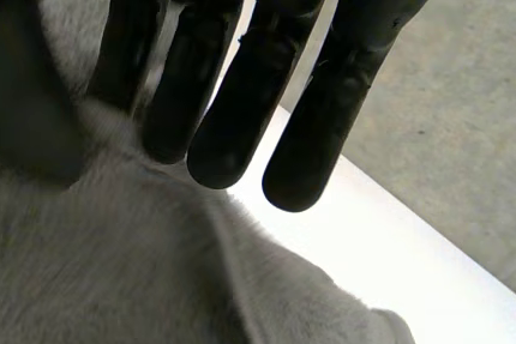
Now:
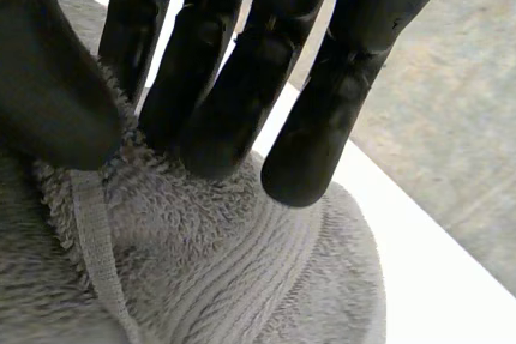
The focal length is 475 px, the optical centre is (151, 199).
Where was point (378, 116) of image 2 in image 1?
[423, 178]
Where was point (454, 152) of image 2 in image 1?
[498, 209]
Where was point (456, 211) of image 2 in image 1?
[509, 262]
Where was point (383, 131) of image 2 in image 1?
[430, 191]
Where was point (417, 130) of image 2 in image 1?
[461, 189]
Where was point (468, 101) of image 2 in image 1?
[505, 162]
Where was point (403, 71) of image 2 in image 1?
[441, 137]
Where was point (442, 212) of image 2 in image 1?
[495, 264]
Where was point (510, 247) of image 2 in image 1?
out of view
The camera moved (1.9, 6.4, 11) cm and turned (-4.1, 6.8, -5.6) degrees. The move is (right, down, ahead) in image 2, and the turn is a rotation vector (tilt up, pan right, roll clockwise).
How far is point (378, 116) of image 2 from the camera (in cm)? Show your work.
In image 1: (423, 178)
Lens distortion: small
Corrected for the turn = (423, 178) rotated by (4.1, -6.8, 5.6) degrees = (356, 169)
Parallax in y = 169 - 116 = 53 px
Pixels from centre = 169 - 199 = -30 px
Depth = (focal length * move down - pixels from centre * move ahead) / parallax = (475 * 6.4 - (-30) * 11) / 53 = (3040 - (-330)) / 53 = 3370 / 53 = 63.6 cm
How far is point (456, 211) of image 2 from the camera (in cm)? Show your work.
In image 1: (509, 262)
Lens distortion: too large to triangulate
Estimated depth ≈ 55.6 cm
